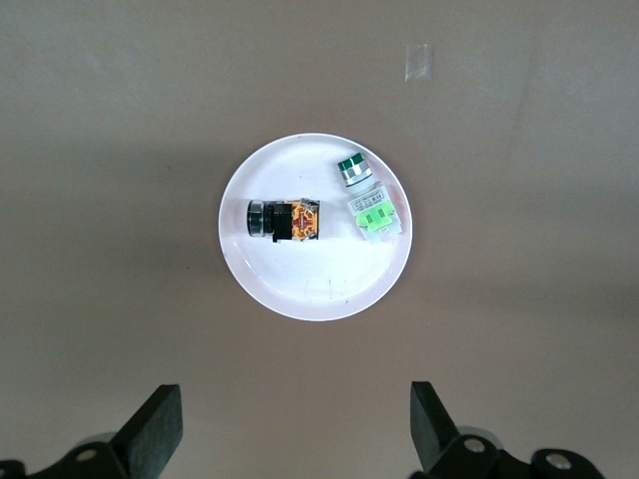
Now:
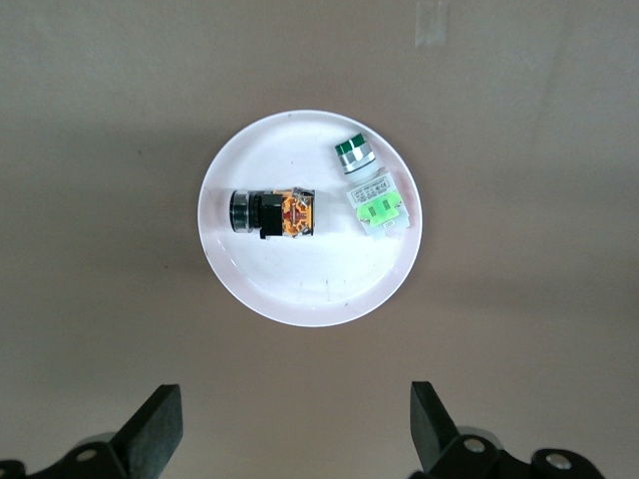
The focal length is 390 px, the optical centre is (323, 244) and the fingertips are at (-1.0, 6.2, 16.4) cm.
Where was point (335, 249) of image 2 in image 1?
[337, 252]
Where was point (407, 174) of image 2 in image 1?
[399, 187]
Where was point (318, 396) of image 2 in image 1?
[320, 386]
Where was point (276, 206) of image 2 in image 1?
[287, 214]
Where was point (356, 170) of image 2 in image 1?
[355, 183]
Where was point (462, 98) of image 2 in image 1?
[446, 124]
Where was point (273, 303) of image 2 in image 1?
[282, 300]
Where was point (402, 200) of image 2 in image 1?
[395, 209]
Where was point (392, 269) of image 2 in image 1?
[387, 270]
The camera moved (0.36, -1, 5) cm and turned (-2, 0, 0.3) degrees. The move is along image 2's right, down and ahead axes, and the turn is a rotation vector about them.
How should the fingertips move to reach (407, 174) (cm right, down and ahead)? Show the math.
Match in image 1: (399, 187)
Lens distortion: small
Corrected for the turn = (399, 187) rotated by (2, 0, -0.3) degrees = (399, 173)
Shift in x = 399 - 407 = -8 px, too small to triangulate
Estimated depth ≈ 30.0 cm
Right of the camera = (x - centre x) · depth / focal length = (407 - 323) · 30.0 / 390 = 6.5 cm
Down from the camera = (y - centre y) · depth / focal length = (174 - 244) · 30.0 / 390 = -5.4 cm
Offset = (right, down, depth) - fingertips = (6.5, -5.4, 30.0) - (-1.0, 6.2, 16.4) = (7.5, -11.6, 13.6) cm
Between the fingers? no
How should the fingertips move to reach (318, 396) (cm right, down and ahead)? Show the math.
Match in image 1: (320, 386)
Lens distortion: small
Corrected for the turn = (320, 386) rotated by (2, 0, -0.3) degrees = (321, 371)
Shift in y = 371 - 396 = -25 px
Pixels from centre = 371 - 244 = 127 px
Depth = (focal length · move down - pixels from centre · move ahead) / shift = (390 · (-1) - 127 · 5) / (-25) = (-390 - 635) / (-25) = -1025 / (-25) = 41.0 cm
Right of the camera = (x - centre x) · depth / focal length = (318 - 323) · 41.0 / 390 = -0.5 cm
Down from the camera = (y - centre y) · depth / focal length = (396 - 244) · 41.0 / 390 = 16.0 cm
Offset = (right, down, depth) - fingertips = (-0.5, 16.0, 41.0) - (-1.0, 6.2, 16.4) = (0.5, 9.8, 24.6) cm
Between the fingers? no
